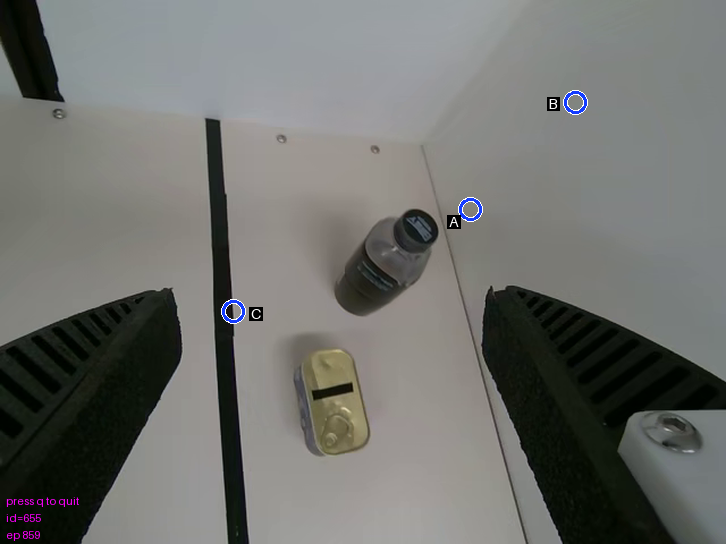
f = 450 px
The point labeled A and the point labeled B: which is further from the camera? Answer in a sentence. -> For the point labeled A versus the point labeled B, the deeper object is the point labeled A.
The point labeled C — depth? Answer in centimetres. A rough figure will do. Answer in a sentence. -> The z-distance from the camera to the point labeled C is 48 centimeters.
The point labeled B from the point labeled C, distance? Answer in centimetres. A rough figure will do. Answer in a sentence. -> The point labeled C lies at a distance from the point labeled B of about 42 centimeters.
